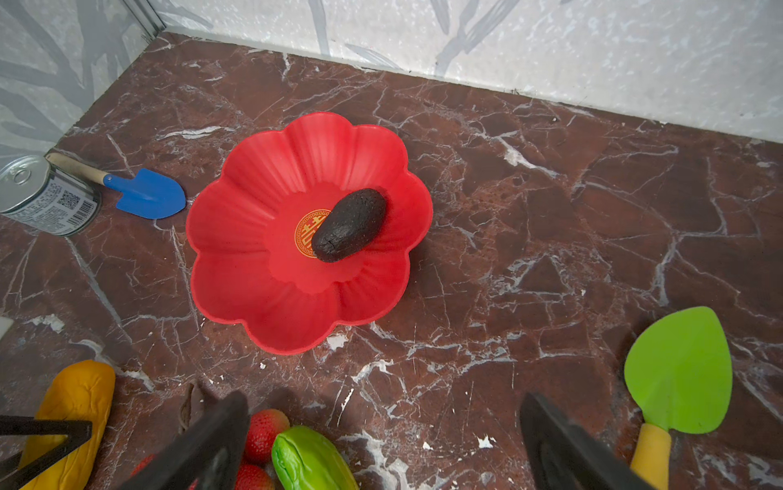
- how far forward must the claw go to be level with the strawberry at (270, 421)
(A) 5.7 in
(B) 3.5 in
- B
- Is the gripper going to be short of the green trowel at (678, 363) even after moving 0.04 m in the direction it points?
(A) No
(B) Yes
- B
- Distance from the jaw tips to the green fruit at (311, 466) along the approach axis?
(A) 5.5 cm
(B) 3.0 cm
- A
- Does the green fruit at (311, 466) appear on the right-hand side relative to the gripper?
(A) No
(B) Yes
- A
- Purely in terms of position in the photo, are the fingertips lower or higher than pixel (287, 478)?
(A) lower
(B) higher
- B
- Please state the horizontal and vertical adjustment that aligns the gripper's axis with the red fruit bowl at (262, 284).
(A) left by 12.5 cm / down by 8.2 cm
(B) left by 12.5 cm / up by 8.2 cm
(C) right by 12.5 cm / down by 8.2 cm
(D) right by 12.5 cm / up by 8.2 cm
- A
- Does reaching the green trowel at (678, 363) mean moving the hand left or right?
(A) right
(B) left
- A
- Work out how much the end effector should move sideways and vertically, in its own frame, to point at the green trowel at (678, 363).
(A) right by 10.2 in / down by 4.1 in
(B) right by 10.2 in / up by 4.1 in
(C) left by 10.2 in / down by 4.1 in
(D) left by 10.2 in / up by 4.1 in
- A
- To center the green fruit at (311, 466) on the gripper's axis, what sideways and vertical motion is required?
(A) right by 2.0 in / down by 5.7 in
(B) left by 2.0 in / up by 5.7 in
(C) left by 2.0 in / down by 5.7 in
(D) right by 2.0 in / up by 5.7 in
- C
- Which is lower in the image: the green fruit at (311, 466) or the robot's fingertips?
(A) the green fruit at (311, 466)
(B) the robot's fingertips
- A
